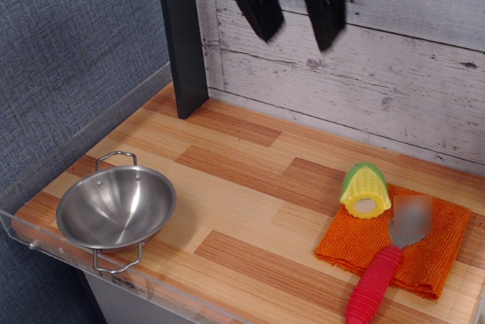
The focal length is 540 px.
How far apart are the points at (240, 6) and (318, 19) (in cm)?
6.9
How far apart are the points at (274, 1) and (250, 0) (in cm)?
2.8
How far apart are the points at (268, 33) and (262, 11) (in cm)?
1.7
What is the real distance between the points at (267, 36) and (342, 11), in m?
0.067
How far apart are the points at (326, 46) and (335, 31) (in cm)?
1.5
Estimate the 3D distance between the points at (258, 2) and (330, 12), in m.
0.071
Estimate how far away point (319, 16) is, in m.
0.358
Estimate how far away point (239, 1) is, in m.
0.392
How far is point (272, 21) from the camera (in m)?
0.417
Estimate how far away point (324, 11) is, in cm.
35.4
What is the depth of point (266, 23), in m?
0.412
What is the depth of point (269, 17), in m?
0.413
